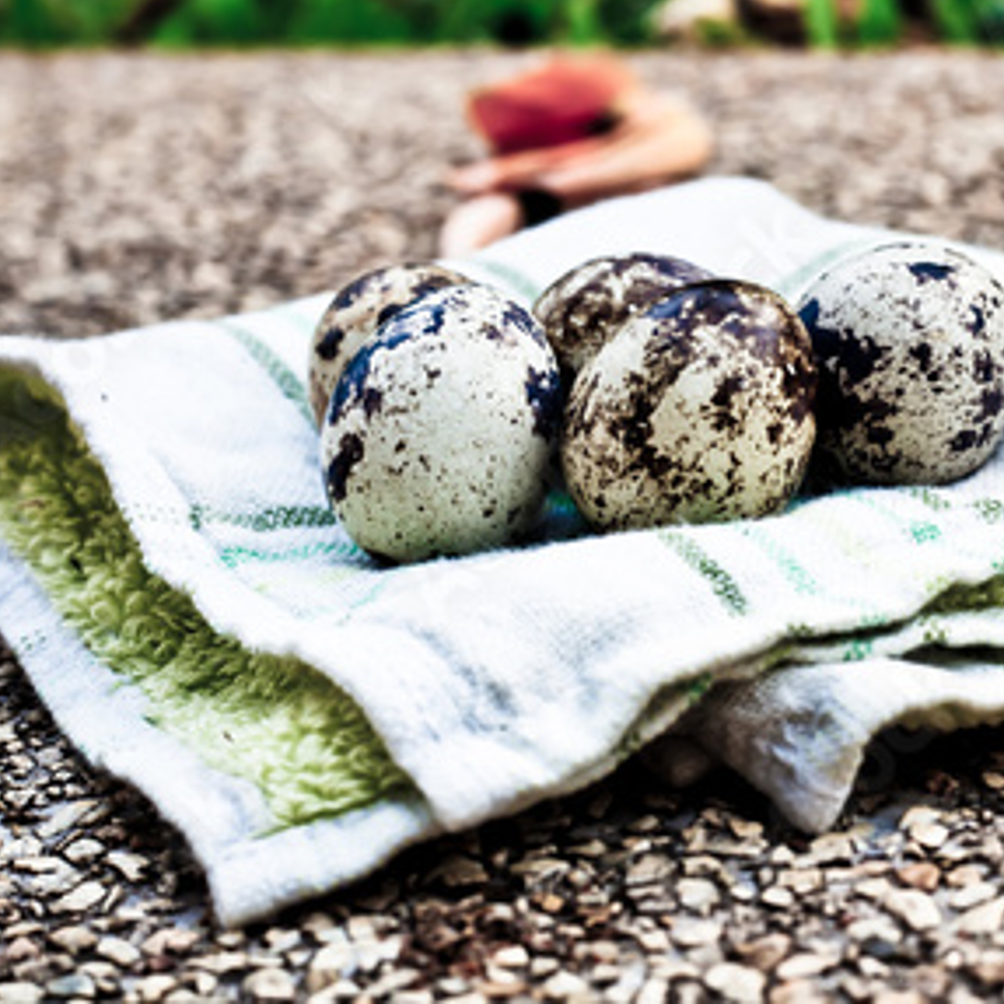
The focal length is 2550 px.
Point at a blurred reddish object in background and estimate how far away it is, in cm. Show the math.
Location: (568, 145)
Opposite edges: (453, 187), (687, 103)
Size in the image = √((687 − 453)² + (187 − 103)²) = 249 px
Real size ≈ 4.5 cm
Depth = focal length × real size ÷ size in the image = 2550 × 4.5 ÷ 249 = 46.1 cm
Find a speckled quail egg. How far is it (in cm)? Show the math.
Location: (442, 428)
Opposite edges: (386, 557), (502, 295)
Size in the image = √((502 − 386)² + (557 − 295)²) = 287 px
Real size ≈ 3.1 cm
Depth = focal length × real size ÷ size in the image = 2550 × 3.1 ÷ 287 = 27.5 cm
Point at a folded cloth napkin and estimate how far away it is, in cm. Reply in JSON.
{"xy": [666, 627], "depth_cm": 25.6}
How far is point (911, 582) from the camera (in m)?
0.263
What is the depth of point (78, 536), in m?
0.308
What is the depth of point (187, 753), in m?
0.261
